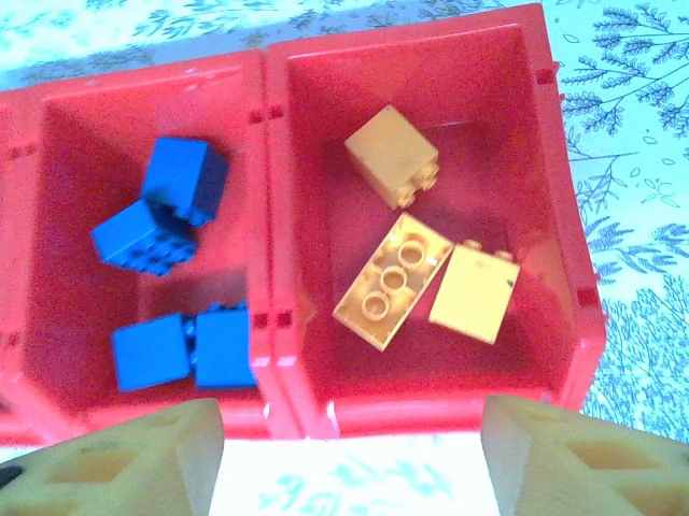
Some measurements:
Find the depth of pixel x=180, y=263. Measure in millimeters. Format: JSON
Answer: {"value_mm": 256}
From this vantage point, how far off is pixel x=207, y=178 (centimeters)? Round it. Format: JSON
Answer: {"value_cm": 24}
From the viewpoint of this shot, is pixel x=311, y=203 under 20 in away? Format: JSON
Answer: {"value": true}
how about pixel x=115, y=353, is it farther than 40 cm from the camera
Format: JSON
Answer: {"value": false}
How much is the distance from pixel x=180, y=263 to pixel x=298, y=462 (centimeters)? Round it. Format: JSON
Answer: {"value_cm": 14}
